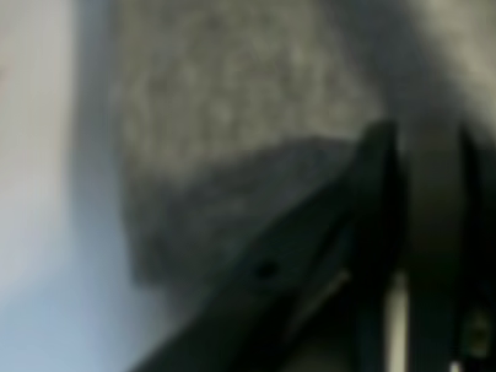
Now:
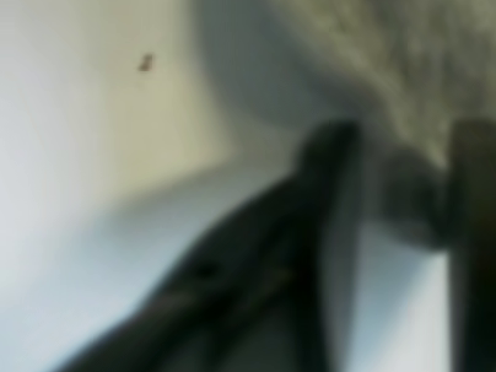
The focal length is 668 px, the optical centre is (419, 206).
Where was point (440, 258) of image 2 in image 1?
hidden
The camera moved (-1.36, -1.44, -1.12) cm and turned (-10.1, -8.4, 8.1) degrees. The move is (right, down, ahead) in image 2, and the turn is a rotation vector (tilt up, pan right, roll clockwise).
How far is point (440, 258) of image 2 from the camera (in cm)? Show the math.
In image 1: hidden, so can't triangulate
Depth by eye: about 12.9 cm
